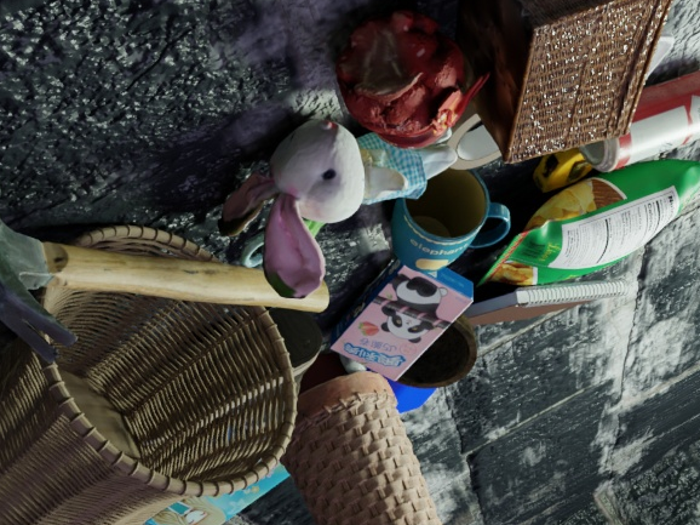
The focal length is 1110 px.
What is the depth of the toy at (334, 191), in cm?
88.9
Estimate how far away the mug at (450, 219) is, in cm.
104.6
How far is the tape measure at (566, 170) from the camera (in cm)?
114.5
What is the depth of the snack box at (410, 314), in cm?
119.1
